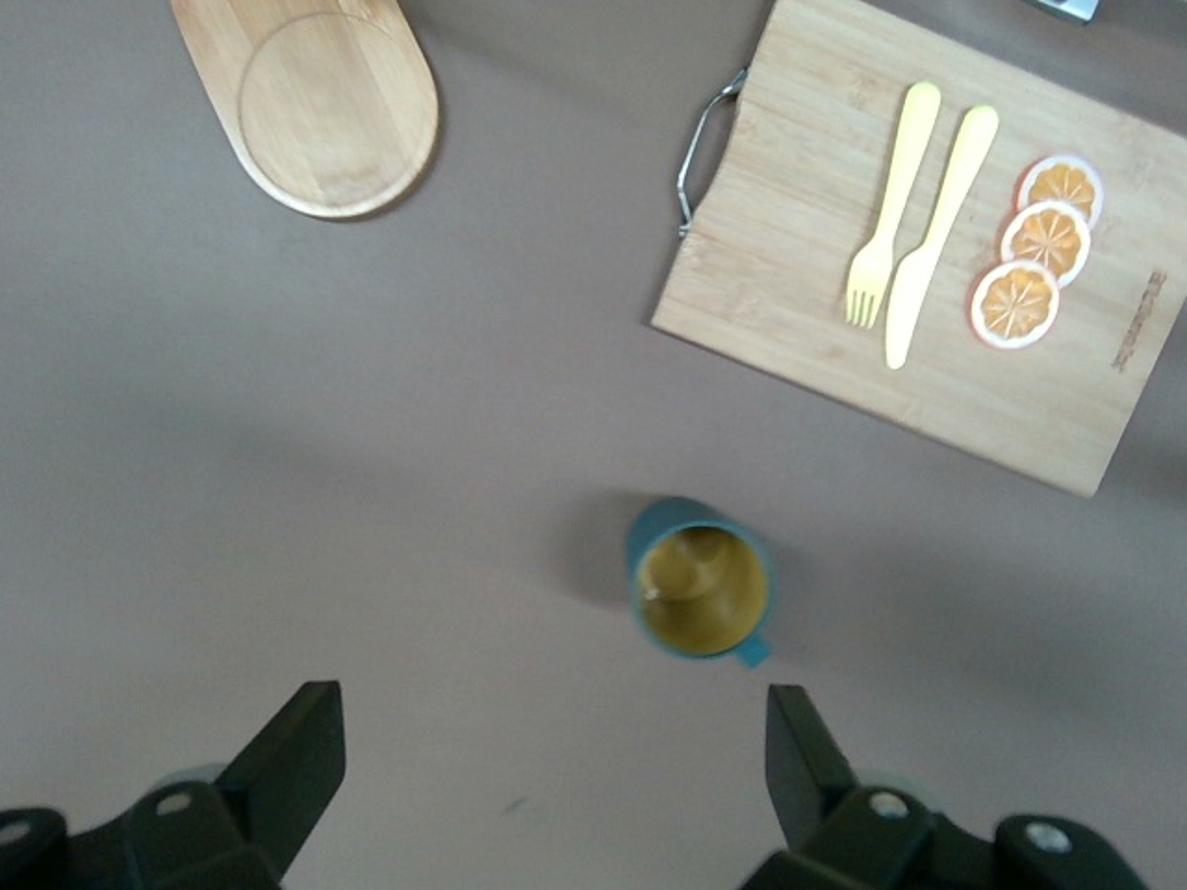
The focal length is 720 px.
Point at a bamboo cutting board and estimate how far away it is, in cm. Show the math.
Pixel: (785, 217)
Opposite edges: (874, 415), (1013, 67)
Apparent size = √((1013 − 874)² + (415 − 67)²) = 375 px
Actual size ≈ 24.1 cm
Distance = focal length × actual size ÷ apparent size = 720 × 24.1 ÷ 375 = 46.3 cm
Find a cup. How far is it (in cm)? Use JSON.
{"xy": [701, 583], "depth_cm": 50.4}
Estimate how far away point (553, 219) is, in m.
0.48
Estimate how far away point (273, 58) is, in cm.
46.0
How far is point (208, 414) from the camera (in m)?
0.49
